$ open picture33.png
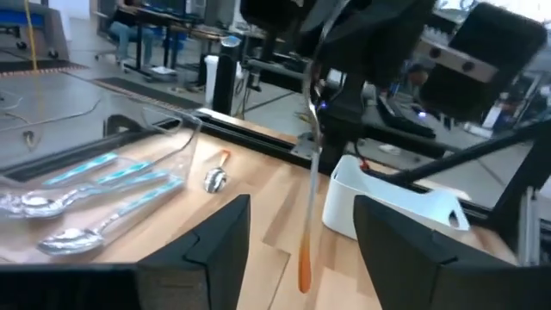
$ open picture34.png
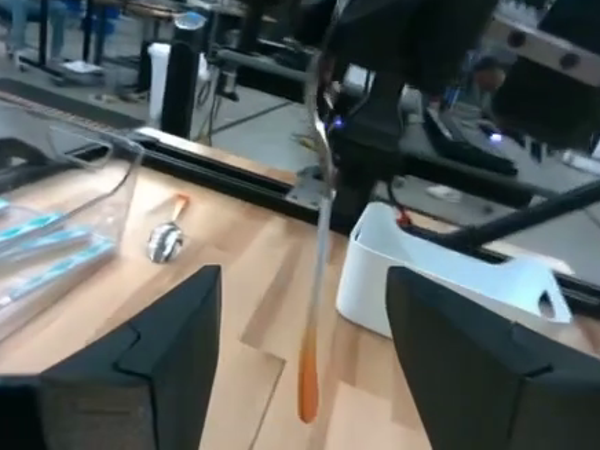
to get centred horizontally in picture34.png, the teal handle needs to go right.
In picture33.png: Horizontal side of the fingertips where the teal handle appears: left
